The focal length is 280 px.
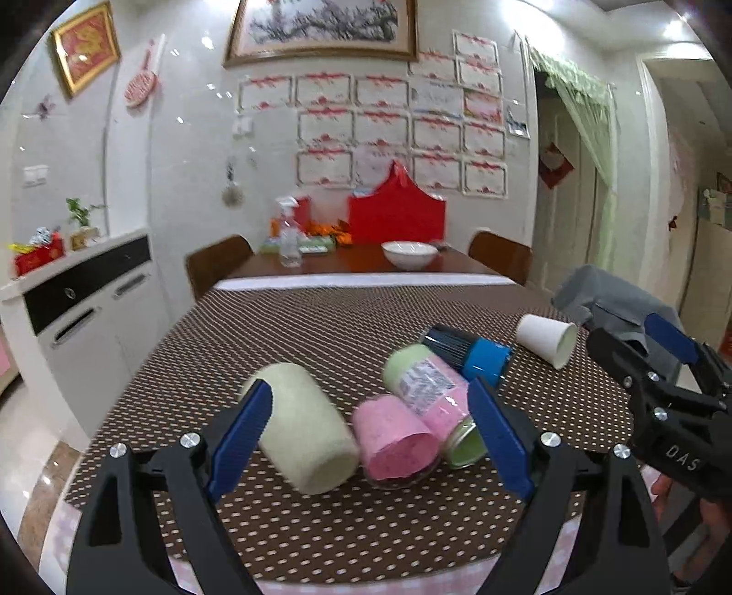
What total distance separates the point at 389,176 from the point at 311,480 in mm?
1247

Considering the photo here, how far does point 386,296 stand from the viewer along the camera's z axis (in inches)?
24.33

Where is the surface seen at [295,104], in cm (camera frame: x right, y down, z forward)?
(-34.3, -95.6, 104.8)

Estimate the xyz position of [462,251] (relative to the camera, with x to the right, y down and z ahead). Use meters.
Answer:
(0.505, -0.299, 1.435)

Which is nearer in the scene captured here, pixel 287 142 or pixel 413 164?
pixel 287 142

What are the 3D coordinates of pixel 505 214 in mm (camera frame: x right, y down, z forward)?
(769, -516, 1383)

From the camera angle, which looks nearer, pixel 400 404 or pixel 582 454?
pixel 582 454

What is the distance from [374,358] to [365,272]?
42.1 centimetres

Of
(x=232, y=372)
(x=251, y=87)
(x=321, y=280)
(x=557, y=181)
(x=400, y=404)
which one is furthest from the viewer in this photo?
(x=557, y=181)

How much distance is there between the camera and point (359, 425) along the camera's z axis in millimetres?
224

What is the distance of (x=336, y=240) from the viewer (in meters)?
1.175

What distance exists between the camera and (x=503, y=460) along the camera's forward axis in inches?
3.01

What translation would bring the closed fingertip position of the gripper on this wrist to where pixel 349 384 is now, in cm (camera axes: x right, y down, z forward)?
(-2.2, 6.2, 21.3)

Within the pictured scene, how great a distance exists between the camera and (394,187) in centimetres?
107.3

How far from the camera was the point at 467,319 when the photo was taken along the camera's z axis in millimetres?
520

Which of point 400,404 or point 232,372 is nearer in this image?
point 400,404

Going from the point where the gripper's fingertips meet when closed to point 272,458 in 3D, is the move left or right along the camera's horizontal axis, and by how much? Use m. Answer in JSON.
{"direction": "left", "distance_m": 0.075}

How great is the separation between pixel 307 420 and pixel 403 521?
115 millimetres

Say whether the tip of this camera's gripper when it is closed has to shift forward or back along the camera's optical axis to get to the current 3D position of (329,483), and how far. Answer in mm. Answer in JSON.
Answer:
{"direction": "forward", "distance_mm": 62}

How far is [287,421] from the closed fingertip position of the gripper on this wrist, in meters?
0.107

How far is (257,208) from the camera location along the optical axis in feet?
4.025

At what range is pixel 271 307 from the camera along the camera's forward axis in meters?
0.556

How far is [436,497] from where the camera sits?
0.645 ft

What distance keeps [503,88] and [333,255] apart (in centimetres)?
135.9

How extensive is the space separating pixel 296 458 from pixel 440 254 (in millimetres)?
956

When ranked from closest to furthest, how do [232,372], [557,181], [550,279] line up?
[232,372]
[557,181]
[550,279]

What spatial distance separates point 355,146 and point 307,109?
0.306m
